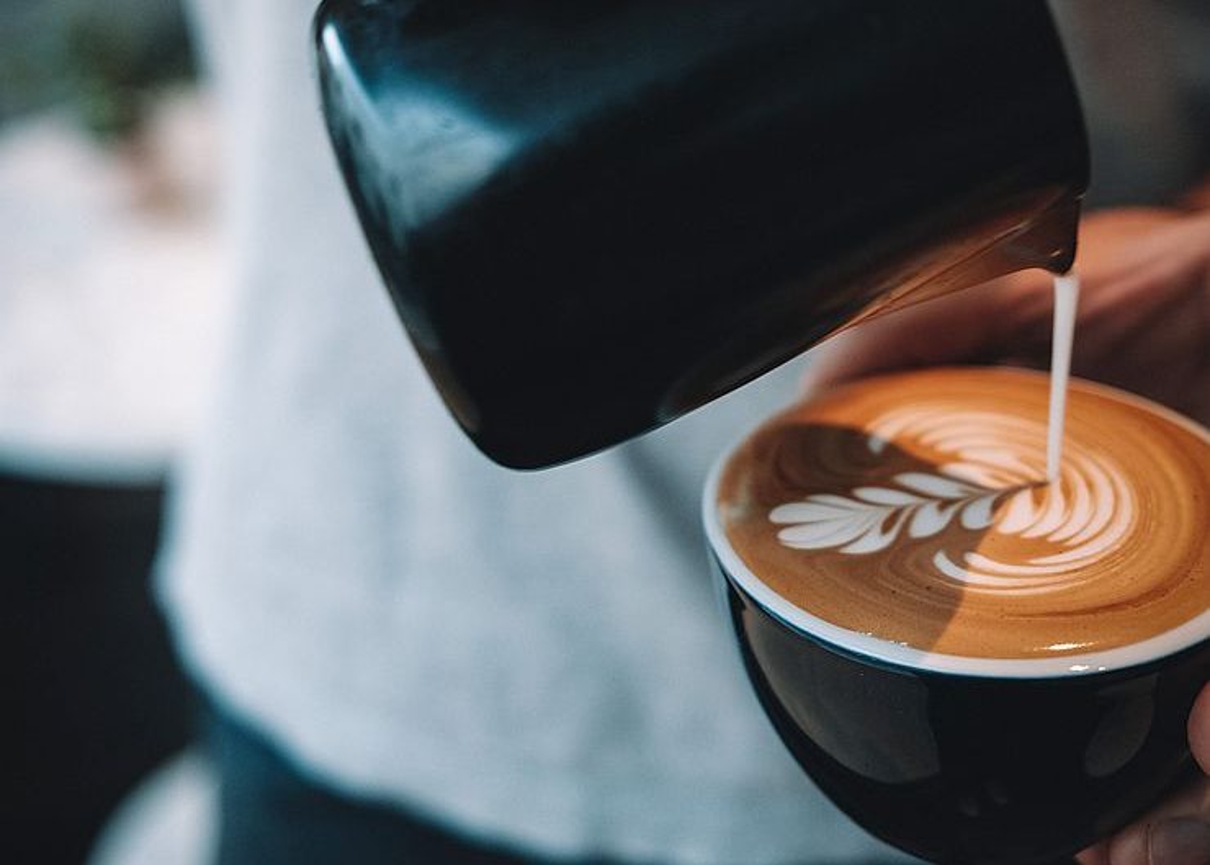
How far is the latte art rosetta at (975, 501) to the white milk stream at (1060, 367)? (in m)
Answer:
0.032
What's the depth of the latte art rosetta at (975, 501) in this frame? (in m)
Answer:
0.385
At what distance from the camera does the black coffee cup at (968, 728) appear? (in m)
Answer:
0.340
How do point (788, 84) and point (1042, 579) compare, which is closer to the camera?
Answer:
point (788, 84)
